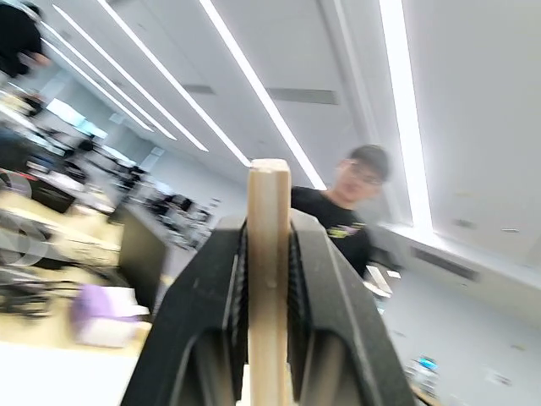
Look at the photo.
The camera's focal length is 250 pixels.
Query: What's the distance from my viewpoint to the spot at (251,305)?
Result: Roughly 0.08m.
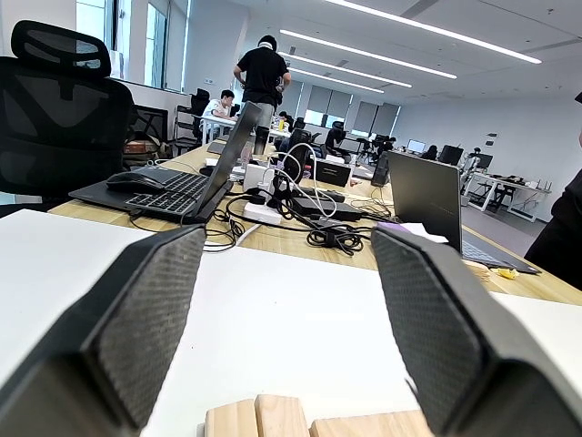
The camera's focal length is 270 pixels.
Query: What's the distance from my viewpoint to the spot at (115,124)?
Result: Roughly 1.20m.
